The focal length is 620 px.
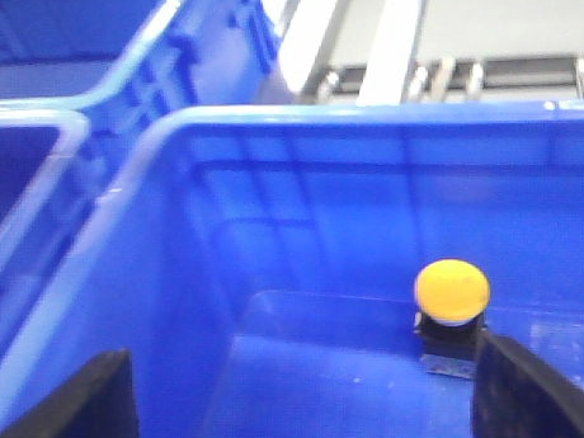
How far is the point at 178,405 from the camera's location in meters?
0.347

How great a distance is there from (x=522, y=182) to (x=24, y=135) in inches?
10.67

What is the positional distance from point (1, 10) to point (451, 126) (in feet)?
1.988

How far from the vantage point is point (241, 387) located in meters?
0.386

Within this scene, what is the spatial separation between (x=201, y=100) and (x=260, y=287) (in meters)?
0.151

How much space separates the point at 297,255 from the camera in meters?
0.390

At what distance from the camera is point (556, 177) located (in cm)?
28.7

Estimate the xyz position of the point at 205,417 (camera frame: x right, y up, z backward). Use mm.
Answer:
(-52, -119, -375)

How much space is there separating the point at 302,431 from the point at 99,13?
50.7 centimetres

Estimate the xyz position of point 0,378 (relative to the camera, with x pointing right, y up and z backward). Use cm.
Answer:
(-10.9, -6.0, -23.5)

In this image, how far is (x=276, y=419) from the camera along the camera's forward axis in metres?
0.366

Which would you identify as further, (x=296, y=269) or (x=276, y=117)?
(x=296, y=269)

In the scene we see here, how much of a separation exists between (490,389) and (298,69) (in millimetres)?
542

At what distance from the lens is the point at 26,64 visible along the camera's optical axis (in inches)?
29.55

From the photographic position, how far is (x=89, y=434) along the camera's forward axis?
0.095 metres

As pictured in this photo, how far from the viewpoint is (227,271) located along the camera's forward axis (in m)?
0.395

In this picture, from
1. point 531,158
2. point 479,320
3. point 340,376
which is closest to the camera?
point 531,158

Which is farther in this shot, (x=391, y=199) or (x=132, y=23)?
(x=132, y=23)

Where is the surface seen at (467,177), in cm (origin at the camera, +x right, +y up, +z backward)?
(8.5, 2.0, -30.1)

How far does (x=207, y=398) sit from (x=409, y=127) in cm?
20.6

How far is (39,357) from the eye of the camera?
241mm

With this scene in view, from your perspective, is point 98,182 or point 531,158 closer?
point 531,158

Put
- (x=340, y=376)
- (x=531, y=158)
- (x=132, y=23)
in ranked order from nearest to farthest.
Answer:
1. (x=531, y=158)
2. (x=340, y=376)
3. (x=132, y=23)
